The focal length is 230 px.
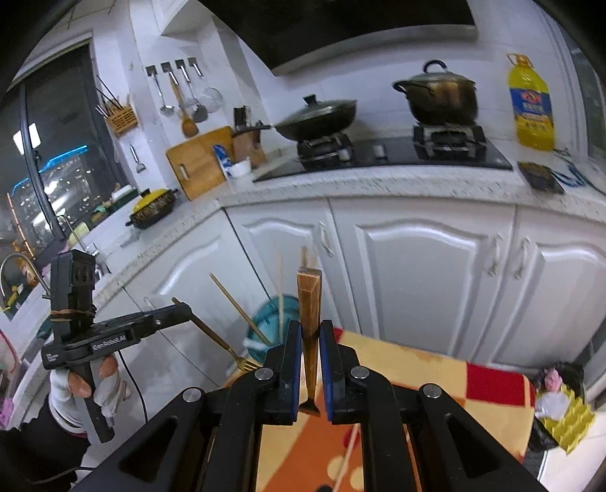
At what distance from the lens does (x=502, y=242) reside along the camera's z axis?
0.37m

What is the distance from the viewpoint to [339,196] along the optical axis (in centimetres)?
54.5

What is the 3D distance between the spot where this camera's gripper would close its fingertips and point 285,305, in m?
0.29

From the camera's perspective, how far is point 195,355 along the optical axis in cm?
80.3

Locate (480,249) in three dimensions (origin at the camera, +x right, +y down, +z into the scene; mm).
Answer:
(389, -42, 414)

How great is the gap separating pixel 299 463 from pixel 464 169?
622 millimetres

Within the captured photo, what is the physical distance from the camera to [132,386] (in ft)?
1.89

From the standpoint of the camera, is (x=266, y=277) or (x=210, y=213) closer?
(x=210, y=213)

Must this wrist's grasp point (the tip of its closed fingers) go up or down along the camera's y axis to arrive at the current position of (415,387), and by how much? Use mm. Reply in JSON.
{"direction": "down", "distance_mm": 168}

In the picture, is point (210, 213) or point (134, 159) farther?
point (134, 159)

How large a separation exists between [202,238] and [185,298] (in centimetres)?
22.5

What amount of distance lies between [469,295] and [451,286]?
0.06 metres

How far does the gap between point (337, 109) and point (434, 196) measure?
458 millimetres

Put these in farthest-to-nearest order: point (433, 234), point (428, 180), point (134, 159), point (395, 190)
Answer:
1. point (134, 159)
2. point (433, 234)
3. point (395, 190)
4. point (428, 180)

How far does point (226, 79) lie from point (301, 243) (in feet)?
3.28

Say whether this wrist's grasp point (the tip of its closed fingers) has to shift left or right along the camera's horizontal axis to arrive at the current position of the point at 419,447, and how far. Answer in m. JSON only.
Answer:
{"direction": "right", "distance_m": 0.037}

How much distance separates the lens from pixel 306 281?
0.10 m

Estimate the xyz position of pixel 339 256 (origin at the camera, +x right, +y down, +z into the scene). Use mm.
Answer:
(100, -36, 675)

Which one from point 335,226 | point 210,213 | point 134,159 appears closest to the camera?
point 335,226

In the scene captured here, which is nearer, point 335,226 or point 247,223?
point 335,226

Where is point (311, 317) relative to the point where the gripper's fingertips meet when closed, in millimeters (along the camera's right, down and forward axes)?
(2, -12, -16)

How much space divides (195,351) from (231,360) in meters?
0.21

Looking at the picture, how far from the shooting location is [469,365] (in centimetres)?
31.8

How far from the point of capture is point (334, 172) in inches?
21.64

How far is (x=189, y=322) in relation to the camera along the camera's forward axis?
77.3cm

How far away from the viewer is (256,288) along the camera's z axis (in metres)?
1.03

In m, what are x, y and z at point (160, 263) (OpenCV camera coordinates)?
(-0.475, -0.016, 0.655)
